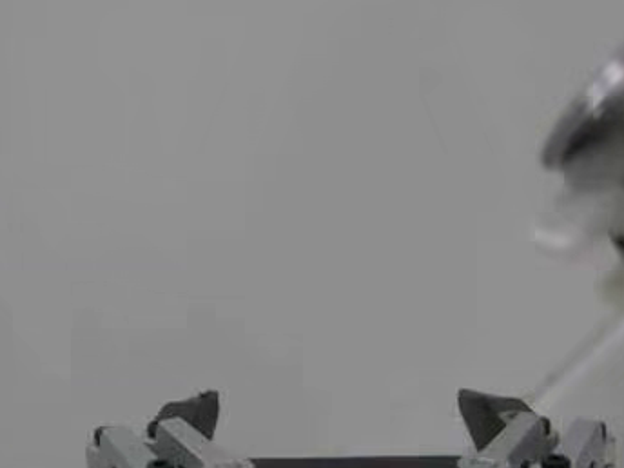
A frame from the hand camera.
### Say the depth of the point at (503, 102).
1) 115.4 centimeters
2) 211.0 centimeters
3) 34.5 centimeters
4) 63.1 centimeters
4

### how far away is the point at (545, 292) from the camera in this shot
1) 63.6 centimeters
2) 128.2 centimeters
1

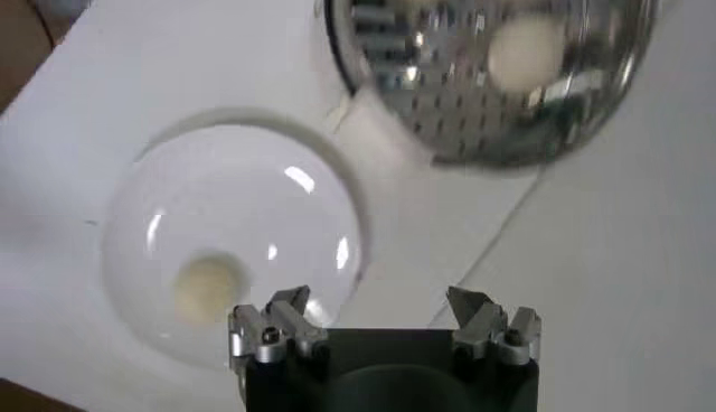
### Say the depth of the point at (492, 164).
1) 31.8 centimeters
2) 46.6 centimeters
1

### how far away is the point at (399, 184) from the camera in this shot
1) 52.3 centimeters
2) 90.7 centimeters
1

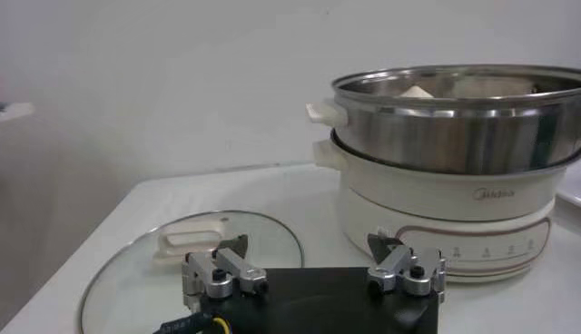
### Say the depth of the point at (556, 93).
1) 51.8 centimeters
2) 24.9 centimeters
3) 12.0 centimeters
2

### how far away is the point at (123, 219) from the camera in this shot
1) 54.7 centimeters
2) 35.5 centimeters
1

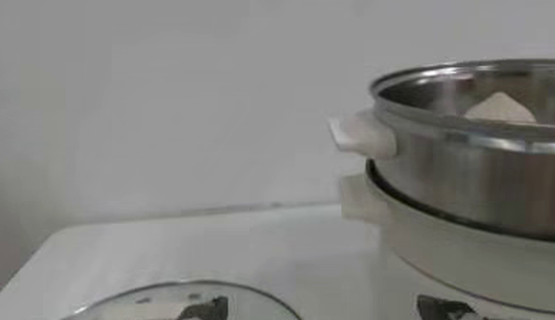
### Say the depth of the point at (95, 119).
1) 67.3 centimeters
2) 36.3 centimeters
1

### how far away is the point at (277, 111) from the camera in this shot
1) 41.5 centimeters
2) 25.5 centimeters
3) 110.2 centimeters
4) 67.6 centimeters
4

